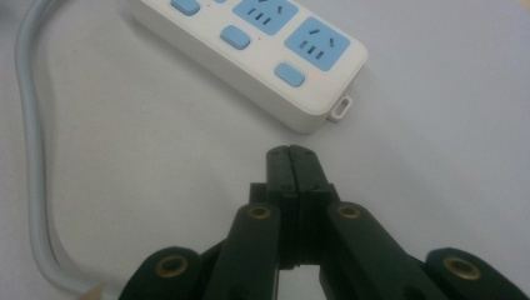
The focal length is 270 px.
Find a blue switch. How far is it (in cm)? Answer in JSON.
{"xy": [285, 71], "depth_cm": 16.6}
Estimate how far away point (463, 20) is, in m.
0.243
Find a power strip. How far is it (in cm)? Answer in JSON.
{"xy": [279, 53], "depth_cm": 17.1}
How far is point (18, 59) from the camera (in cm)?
17.6
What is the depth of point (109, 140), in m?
0.169
